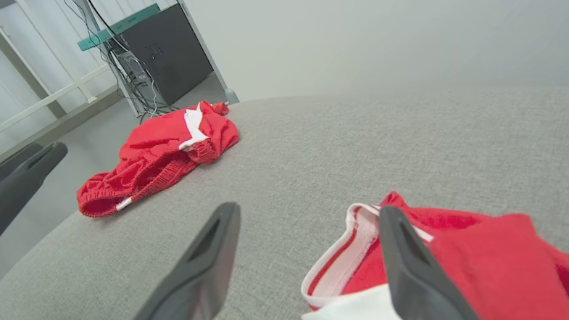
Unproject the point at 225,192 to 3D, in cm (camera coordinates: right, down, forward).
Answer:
(-5.9, 3.3, 36.0)

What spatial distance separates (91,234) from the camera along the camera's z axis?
41.8 centimetres

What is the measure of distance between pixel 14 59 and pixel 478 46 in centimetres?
316.7

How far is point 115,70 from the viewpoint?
7.139 ft

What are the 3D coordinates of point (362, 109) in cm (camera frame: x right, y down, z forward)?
(9.1, -6.0, 41.6)

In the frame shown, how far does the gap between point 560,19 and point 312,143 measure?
16.97 inches

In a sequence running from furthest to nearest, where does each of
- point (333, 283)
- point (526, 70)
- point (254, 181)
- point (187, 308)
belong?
1. point (526, 70)
2. point (254, 181)
3. point (333, 283)
4. point (187, 308)

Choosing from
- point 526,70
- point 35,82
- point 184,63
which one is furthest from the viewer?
point 35,82

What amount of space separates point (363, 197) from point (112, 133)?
245.8 cm

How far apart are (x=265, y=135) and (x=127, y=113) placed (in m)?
2.583

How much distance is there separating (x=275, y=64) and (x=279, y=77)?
0.036m

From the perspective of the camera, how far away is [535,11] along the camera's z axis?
510 millimetres

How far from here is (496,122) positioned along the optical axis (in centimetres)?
28.7

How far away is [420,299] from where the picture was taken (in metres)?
0.071

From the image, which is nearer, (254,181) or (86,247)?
(254,181)

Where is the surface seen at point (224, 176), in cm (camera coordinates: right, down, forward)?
(-6.5, 1.8, 38.9)

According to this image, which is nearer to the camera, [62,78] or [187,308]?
[187,308]

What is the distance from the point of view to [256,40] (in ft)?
3.112

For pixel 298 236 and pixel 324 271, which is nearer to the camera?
pixel 324 271

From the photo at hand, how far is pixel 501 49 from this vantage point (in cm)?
56.8

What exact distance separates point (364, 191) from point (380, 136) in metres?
0.086

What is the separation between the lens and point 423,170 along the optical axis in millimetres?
265

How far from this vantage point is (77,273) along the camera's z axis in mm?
363
